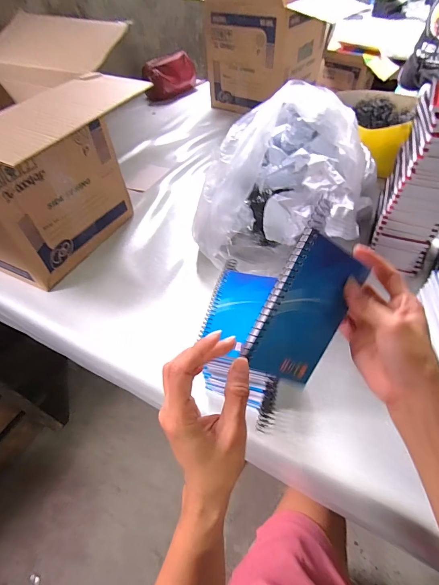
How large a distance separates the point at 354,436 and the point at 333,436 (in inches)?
1.08

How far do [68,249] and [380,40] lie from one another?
7.334 feet

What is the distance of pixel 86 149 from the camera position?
0.574 meters

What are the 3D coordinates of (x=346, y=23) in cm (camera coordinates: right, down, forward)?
(75.3, -159.3, 186.9)

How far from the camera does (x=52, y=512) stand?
1003mm

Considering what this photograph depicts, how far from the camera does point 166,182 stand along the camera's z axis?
32.93 inches

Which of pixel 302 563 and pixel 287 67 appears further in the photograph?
pixel 287 67

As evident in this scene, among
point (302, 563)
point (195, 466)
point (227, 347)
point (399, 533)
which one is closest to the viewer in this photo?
point (195, 466)

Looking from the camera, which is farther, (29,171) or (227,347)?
(29,171)

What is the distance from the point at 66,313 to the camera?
1.929ft

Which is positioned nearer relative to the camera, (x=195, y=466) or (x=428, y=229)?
(x=195, y=466)

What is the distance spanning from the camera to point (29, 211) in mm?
526

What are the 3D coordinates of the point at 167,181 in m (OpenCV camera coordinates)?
(-0.139, -0.295, 0.842)

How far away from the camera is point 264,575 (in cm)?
42.9

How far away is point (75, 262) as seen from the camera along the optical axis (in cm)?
63.4

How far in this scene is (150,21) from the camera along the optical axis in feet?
4.211

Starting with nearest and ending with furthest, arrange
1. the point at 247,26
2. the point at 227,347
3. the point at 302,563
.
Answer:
the point at 227,347, the point at 302,563, the point at 247,26

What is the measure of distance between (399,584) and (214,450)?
3.479 ft

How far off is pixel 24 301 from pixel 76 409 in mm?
768

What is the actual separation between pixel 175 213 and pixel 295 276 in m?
0.500

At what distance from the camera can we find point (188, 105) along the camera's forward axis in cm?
115.3

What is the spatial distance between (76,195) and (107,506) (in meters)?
0.958

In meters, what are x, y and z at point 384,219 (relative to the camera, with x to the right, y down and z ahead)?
(0.285, -0.125, 0.545)
